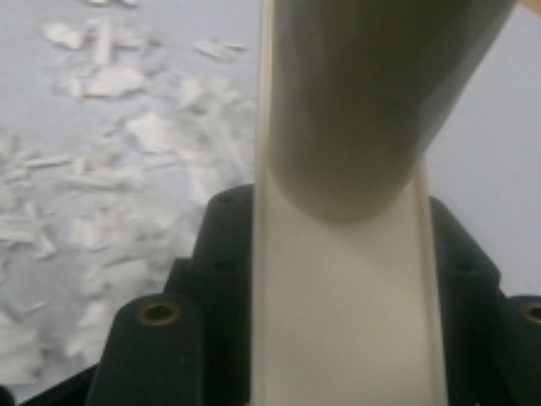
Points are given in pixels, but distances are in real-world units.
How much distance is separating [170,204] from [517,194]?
18.2 cm

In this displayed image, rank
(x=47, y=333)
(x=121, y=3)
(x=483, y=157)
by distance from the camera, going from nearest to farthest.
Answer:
1. (x=47, y=333)
2. (x=483, y=157)
3. (x=121, y=3)

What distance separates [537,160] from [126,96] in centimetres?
23.2

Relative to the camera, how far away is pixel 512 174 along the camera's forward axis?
290 mm

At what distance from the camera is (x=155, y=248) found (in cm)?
23.6

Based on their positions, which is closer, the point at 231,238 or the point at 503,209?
the point at 231,238

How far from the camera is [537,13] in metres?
0.39

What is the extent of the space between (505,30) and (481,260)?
1.123 ft

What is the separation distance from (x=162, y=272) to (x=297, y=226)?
0.500 ft

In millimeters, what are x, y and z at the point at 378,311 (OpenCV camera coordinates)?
(16, 16, 77)

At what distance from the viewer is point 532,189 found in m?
0.28

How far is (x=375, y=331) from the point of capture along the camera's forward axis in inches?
2.98

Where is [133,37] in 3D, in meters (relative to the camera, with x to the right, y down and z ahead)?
(-0.082, -0.099, 0.322)

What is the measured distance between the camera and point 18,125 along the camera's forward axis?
270mm

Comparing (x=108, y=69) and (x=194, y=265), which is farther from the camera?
(x=108, y=69)

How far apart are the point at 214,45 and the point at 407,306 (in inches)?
10.93

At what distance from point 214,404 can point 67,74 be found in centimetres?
26.4

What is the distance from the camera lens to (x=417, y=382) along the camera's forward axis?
0.234 ft

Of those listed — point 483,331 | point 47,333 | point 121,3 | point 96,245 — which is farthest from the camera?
point 121,3

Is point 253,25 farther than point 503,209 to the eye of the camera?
Yes

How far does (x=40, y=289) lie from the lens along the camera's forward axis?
0.22 meters

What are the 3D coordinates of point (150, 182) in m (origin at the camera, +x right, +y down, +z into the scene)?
(-0.057, -0.010, 0.257)

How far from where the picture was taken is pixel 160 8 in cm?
34.2
